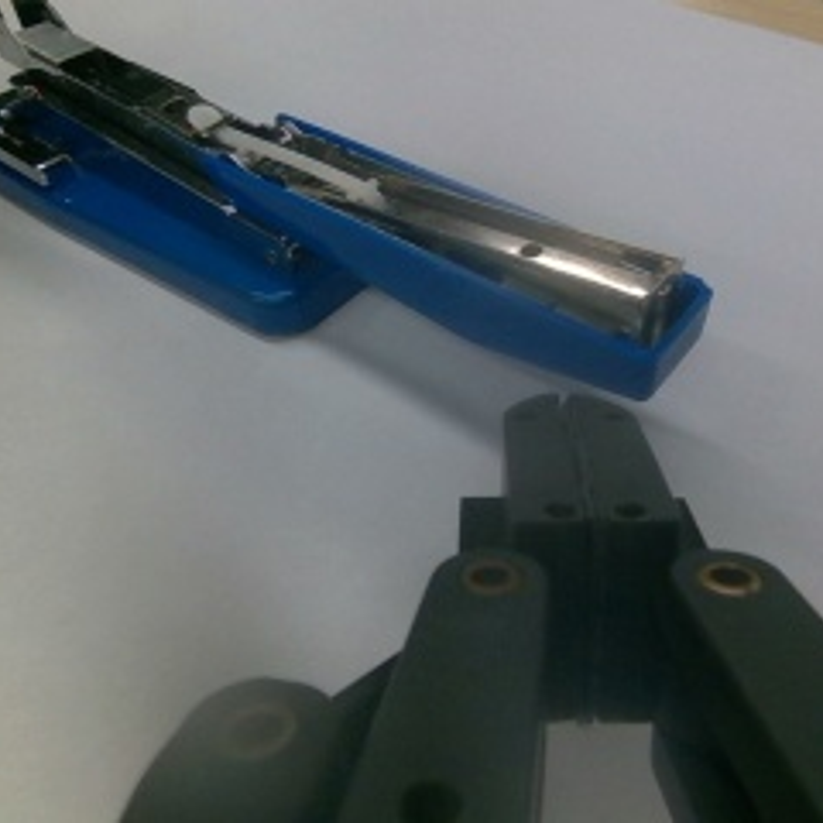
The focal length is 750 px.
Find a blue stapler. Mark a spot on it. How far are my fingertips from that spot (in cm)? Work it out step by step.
Where the fingertips would meet: pixel (555, 454), depth ≈ 11.2 cm
Blue stapler: pixel (272, 217), depth ≈ 16.6 cm
Forward = object depth − fingertip depth = 16.6 − 11.2 = 5.4 cm
Right of the fingertips ≈ -5.8 cm
Down from the fingertips ≈ -4.9 cm
Total distance = √(forward² + right² + down²) = √(5.4² + (-5.8)² + (-4.9)²) = 9.3 cm
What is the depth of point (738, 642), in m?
0.060
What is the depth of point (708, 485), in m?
0.146
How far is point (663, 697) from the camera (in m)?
0.073
